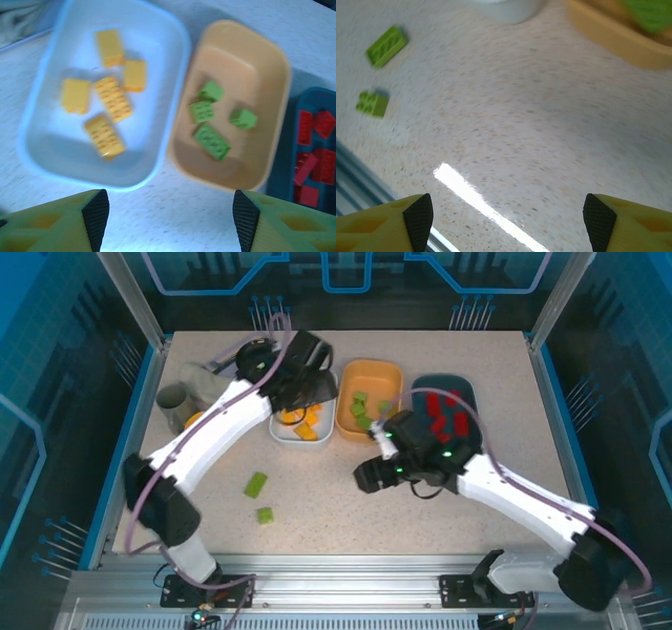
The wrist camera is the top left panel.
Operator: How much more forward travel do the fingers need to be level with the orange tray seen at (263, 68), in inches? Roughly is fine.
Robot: 12
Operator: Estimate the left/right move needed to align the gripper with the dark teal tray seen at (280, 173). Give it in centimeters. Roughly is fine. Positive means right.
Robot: 18
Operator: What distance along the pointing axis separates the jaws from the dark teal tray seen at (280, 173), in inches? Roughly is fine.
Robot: 8
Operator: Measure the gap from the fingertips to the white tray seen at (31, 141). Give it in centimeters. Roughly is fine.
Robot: 20
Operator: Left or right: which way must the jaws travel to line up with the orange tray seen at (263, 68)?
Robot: right
